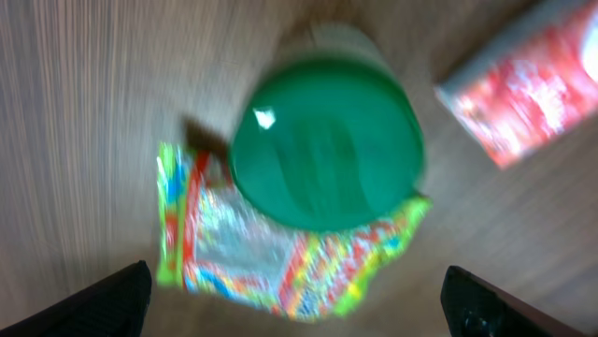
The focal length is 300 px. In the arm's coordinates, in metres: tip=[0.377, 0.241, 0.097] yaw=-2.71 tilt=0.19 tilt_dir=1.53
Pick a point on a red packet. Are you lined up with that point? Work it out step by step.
Red packet: pixel (519, 95)
Where the gripper would land: (302, 220)
Error right in the picture ≈ 0.094 m
Error up in the picture ≈ 0.033 m
Picture right, in the arm's axes = (cos(yaw), sin(yaw)) = (cos(-2.71), sin(-2.71)) = (-0.908, -0.418)
Picture up, in the arm's axes = (-sin(yaw), cos(yaw)) = (0.418, -0.908)
Move = error right × picture right + error up × picture up = 0.094 × (-0.908, -0.418) + 0.033 × (0.418, -0.908) = (-0.072, -0.069) m
Goal = tip + move = (0.377, 0.241) + (-0.072, -0.069) = (0.305, 0.172) m
Length of the move = √((-0.072)² + (-0.069)²) = 0.100 m
Lined up (within 0.02 m)? 0.100 ≥ 0.02, so no
